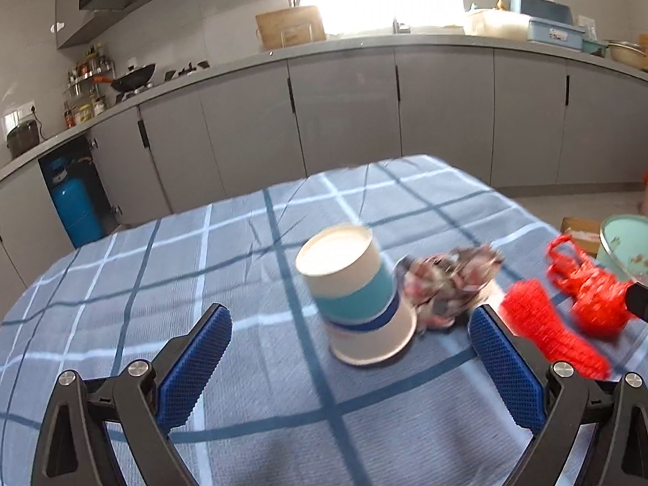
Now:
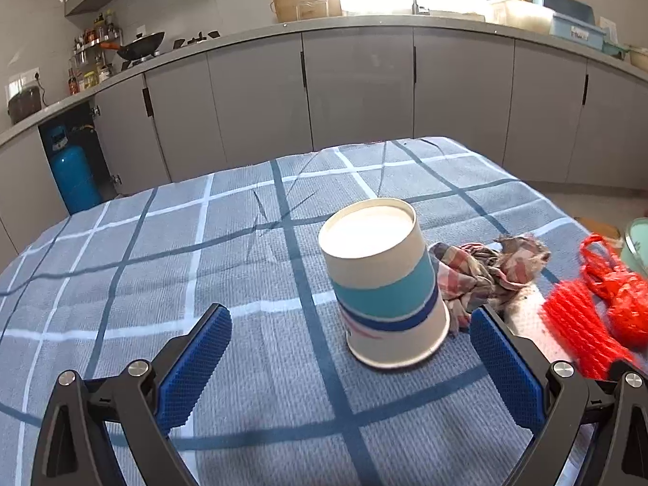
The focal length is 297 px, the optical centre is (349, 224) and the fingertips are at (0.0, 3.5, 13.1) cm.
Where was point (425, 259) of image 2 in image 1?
[382, 271]
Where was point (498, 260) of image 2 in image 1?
[456, 267]
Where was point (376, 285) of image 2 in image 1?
[342, 294]
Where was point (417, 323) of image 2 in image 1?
[382, 324]
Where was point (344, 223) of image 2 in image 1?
[315, 248]
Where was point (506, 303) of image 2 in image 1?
[468, 305]
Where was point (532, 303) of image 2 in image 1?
[495, 303]
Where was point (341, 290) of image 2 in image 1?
[318, 301]
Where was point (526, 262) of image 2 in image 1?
[480, 268]
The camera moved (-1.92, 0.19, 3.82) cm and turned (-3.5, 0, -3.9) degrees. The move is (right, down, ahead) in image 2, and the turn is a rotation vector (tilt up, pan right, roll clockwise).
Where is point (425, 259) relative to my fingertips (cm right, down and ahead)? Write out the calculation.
Match in image 1: (382, 271)
Lens distortion: small
With the camera's turn undone = (382, 271) rotated by (3.5, 0, 3.9) degrees = (379, 255)
Parallax in x = 379 - 425 = -46 px
Pixels from centre = 379 - 349 = 30 px
Depth = (focal length × move right - pixels from centre × move ahead) / parallax = (297 × (-1.92) - 30 × 3.82) / (-46) = (-570.24 - 114.6) / (-46) = -684.84 / (-46) = 14.9 cm
Right of the camera = (x - centre x) × depth / focal length = (425 - 349) × 14.9 / 297 = 3.8 cm
Down from the camera = (y - centre y) × depth / focal length = (259 - 224) × 14.9 / 297 = 1.8 cm
Offset = (right, down, depth) - fingertips = (3.8, 1.8, 14.9) - (0.0, 3.5, 13.1) = (3.8, -1.7, 1.8) cm
Between the fingers? no
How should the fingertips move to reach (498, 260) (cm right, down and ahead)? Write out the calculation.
Match in image 1: (456, 267)
Lens distortion: too large to triangulate
Depth by eye ≈ 17.9 cm
Right of the camera ≈ 9.9 cm
Down from the camera ≈ 2.4 cm
Offset = (right, down, depth) - fingertips = (9.9, 2.4, 17.9) - (0.0, 3.5, 13.1) = (9.9, -1.1, 4.8) cm
Between the fingers? no
